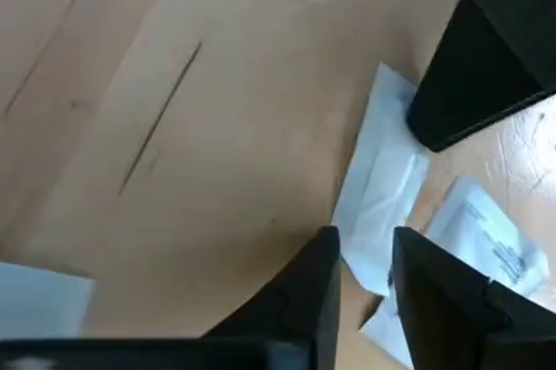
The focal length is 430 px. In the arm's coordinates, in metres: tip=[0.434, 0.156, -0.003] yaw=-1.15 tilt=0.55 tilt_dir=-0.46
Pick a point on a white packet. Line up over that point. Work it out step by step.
White packet: pixel (387, 166)
Where the gripper would land: (367, 247)
Error right in the picture ≈ 0.006 m
Error up in the picture ≈ 0.020 m
Picture right, in the arm's axes = (cos(yaw), sin(yaw)) = (cos(-1.15), sin(-1.15)) = (0.408, -0.913)
Picture up, in the arm's axes = (-sin(yaw), cos(yaw)) = (0.913, 0.408)
Move = error right * picture right + error up * picture up = 0.006 * (0.408, -0.913) + 0.020 * (0.913, 0.408) = (0.021, 0.003) m
New position = tip + move = (0.434, 0.156) + (0.021, 0.003) = (0.455, 0.159) m
Distance to move = sqrt(0.021^2 + 0.003^2) = 0.021 m
Lined up before the move (within 0.02 m)? 0.021 >= 0.02, so no
